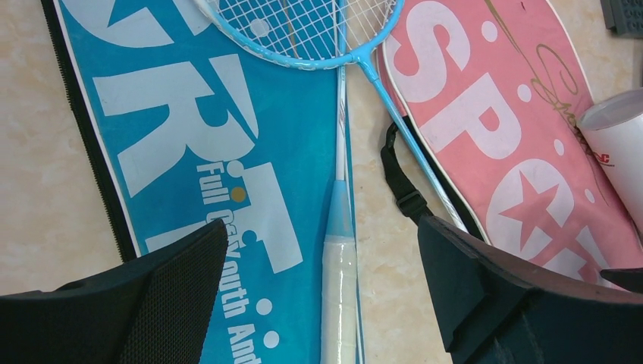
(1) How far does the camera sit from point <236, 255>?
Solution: 244 millimetres
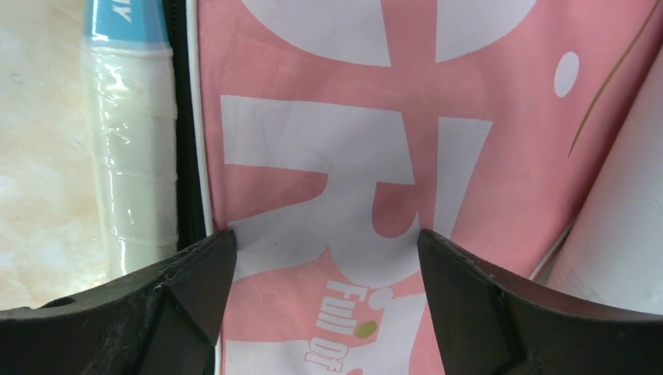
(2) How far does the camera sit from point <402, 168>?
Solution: 135 millimetres
